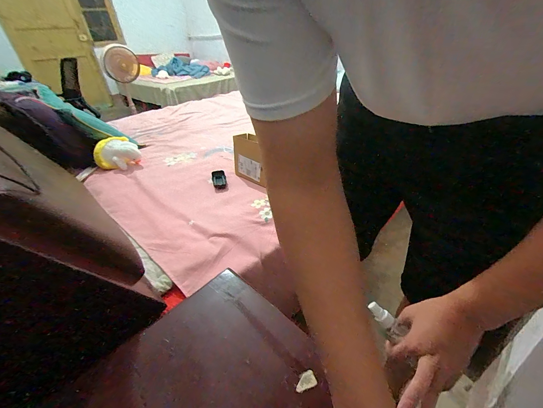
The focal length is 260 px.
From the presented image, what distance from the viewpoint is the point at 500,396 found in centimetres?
55.7

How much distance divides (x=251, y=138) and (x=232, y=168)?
5.61 inches

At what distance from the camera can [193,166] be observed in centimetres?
107.3

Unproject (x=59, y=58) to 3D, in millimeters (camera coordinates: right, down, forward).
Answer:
(-1288, -884, 1564)

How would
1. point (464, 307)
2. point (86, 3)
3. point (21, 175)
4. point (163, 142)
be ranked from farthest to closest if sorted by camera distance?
point (86, 3) > point (163, 142) > point (21, 175) > point (464, 307)

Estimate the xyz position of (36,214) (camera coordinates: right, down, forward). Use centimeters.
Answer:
(-39.8, 1.8, 43.7)

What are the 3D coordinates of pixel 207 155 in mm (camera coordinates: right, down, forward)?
(-286, -219, 1156)

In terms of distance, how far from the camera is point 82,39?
6.308 ft

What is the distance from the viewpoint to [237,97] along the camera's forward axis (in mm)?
1818

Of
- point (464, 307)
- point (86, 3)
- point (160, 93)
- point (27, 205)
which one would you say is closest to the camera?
point (464, 307)

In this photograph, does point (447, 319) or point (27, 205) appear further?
point (27, 205)

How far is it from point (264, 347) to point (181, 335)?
0.429ft

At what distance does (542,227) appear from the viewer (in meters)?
0.283

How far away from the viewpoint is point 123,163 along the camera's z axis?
1.008 m

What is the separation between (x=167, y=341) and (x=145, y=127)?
1.298 metres

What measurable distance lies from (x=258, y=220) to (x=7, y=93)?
2.907 ft

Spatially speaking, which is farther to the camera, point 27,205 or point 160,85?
point 160,85

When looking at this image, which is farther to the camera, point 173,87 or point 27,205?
point 173,87

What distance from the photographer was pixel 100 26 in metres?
2.103

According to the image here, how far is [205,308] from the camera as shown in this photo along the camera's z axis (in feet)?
1.434

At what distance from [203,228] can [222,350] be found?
41.2cm

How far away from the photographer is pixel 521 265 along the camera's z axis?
0.300 metres

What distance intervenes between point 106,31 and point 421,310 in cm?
281.8
